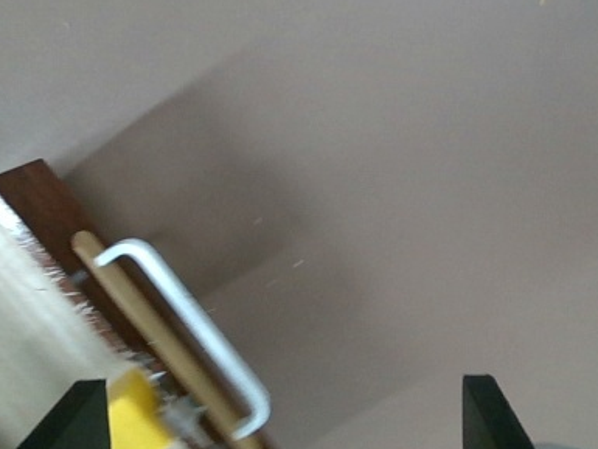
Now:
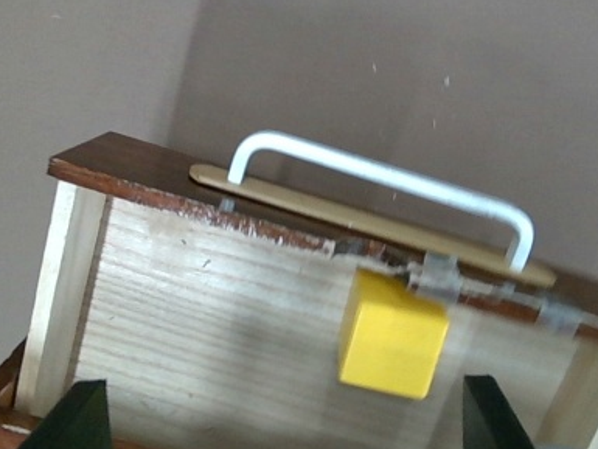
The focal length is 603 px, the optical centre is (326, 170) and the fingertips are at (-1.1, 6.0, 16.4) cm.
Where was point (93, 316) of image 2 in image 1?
out of view
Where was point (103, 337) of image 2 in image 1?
out of view
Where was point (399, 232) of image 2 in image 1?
[184, 366]
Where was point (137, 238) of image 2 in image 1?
[4, 240]
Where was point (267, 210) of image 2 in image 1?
[104, 300]
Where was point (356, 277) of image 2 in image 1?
[130, 374]
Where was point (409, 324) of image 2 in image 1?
[142, 430]
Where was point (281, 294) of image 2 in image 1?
[77, 344]
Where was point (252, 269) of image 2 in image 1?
[69, 317]
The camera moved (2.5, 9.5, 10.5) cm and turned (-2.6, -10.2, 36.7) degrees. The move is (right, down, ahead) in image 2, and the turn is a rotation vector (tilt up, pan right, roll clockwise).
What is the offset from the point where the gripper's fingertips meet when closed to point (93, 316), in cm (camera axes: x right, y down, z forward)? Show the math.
Same point in image 1: out of view, so can't triangulate
Depth by eye ≈ 36.9 cm
Right of the camera ≈ -14.4 cm
Down from the camera ≈ 9.0 cm
From the fingertips = (right, down, depth) - fingertips = (-14.4, 9.0, 36.9) - (-1.1, 6.0, 16.4) = (-13.3, 3.0, 20.5) cm
Between the fingers? no
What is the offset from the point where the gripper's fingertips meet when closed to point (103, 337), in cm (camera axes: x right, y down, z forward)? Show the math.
Same point in image 1: out of view, so can't triangulate
Depth by eye ≈ 37.2 cm
Right of the camera ≈ -13.9 cm
Down from the camera ≈ 10.4 cm
From the fingertips = (right, down, depth) - fingertips = (-13.9, 10.4, 37.2) - (-1.1, 6.0, 16.4) = (-12.8, 4.4, 20.8) cm
Between the fingers? no
